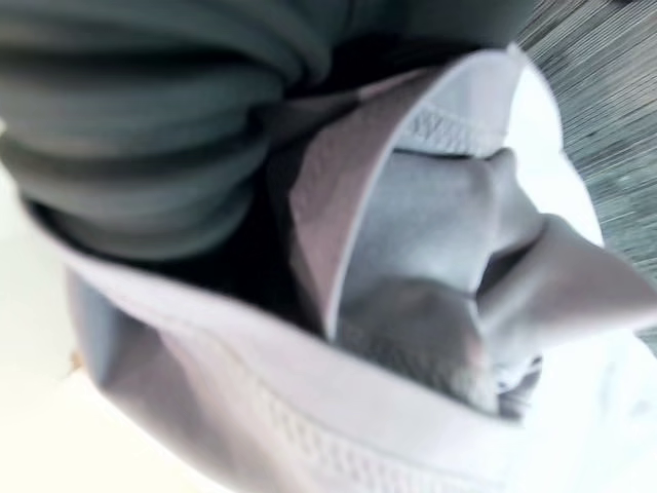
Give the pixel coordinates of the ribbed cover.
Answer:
[134,122]

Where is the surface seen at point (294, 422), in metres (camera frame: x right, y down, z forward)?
(-0.004, 0.030, 0.061)

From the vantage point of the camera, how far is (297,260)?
0.204 ft

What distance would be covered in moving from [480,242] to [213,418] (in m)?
0.077

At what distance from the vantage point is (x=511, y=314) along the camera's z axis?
4.20 inches

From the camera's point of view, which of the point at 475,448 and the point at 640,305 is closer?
the point at 475,448

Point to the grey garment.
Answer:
[431,267]

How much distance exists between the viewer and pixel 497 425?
2.46 inches

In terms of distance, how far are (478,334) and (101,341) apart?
95 millimetres

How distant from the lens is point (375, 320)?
65mm

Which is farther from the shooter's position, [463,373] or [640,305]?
[640,305]

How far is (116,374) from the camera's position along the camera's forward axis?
0.092 metres

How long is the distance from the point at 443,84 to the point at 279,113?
33 mm

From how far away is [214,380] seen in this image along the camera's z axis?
0.226 ft

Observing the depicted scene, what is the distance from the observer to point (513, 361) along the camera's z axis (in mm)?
112

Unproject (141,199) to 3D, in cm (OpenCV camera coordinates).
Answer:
(-2.8, -1.0, 5.3)

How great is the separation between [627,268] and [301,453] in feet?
0.400

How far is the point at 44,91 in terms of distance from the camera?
0.046 meters

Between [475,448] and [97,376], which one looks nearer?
[475,448]
